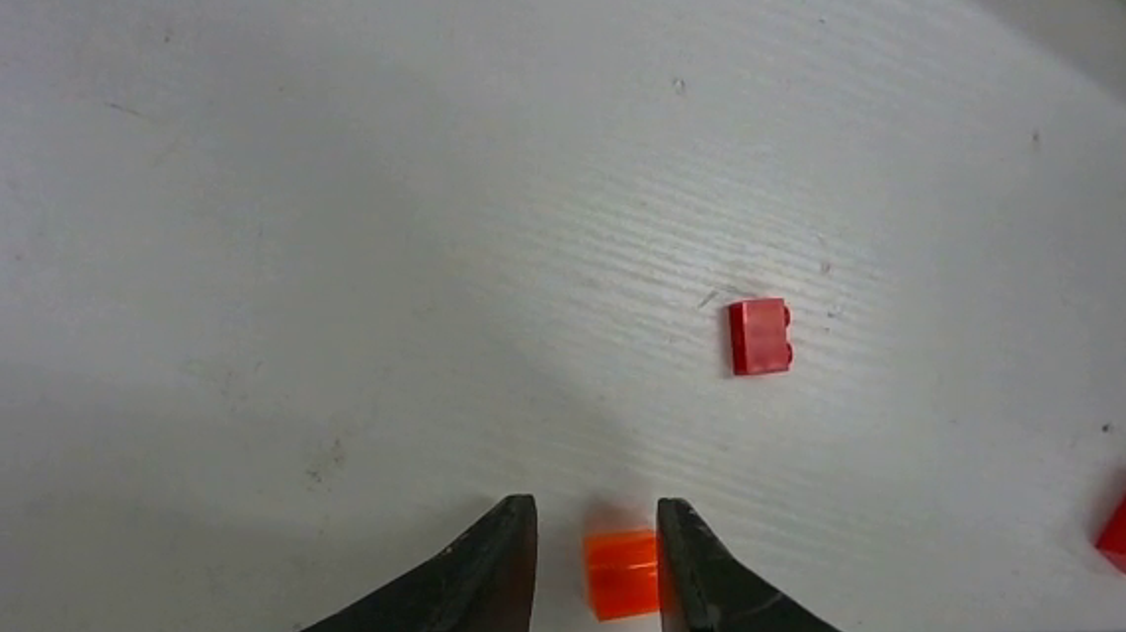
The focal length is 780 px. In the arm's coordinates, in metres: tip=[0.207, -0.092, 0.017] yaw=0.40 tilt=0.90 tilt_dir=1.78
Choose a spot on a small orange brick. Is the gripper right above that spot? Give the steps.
Small orange brick: pixel (623, 573)
Spot straight below the gripper: (593, 505)
Offset right in the image ≈ 0.005 m
Offset up in the image ≈ -0.014 m
Image right, in the arm's axes = (cos(yaw), sin(yaw)) = (cos(0.40), sin(0.40)) = (0.921, 0.389)
Image up, in the arm's axes = (-sin(yaw), cos(yaw)) = (-0.389, 0.921)
Move = offset right * image right + offset up * image up = 0.005 * (0.921, 0.389) + (-0.014) * (-0.389, 0.921) = (0.010, -0.011) m
Target = tip + move = (0.207, -0.092) + (0.010, -0.011) = (0.217, -0.103) m
Distance to move = sqrt(0.010^2 + (-0.011)^2) = 0.015 m
Lined up (within 0.02 m)? 0.015 < 0.02, so yes
